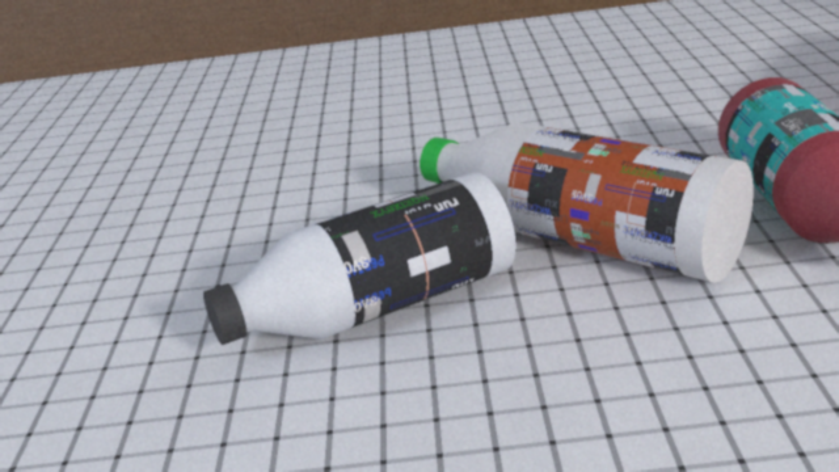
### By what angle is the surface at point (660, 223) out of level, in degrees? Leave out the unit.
74

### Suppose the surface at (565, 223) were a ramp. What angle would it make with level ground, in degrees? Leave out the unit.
83

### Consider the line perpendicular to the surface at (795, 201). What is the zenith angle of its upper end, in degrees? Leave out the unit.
86

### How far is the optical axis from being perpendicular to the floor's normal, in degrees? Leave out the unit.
28

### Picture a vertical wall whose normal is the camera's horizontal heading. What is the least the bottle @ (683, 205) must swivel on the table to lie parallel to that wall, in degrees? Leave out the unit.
39

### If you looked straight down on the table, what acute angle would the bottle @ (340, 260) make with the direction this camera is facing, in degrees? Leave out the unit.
66

